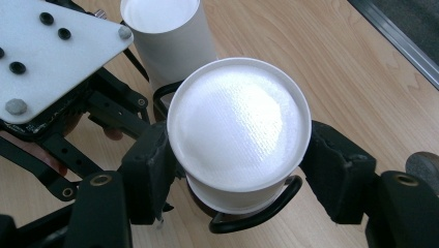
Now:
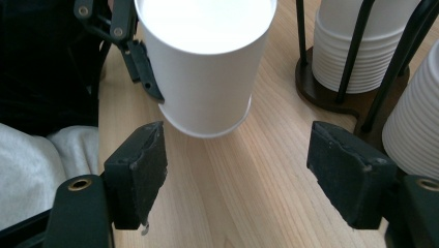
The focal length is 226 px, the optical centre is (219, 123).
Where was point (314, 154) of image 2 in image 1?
on the gripper
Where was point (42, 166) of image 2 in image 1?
out of view
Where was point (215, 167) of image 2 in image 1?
hidden
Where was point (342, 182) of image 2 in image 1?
on the gripper
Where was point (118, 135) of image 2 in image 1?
out of view
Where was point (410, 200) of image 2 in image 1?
on the gripper
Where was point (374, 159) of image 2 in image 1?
on the gripper
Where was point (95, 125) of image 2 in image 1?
out of view
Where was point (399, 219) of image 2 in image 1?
on the gripper
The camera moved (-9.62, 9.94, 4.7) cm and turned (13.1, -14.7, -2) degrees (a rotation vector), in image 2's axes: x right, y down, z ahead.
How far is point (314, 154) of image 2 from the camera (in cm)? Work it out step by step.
In image 1: it moves with the camera, so can't triangulate
Depth by eye ~ 9.2 cm
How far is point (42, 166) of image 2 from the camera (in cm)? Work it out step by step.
In image 1: out of view, so can't triangulate
Depth by eye ~ 24.9 cm
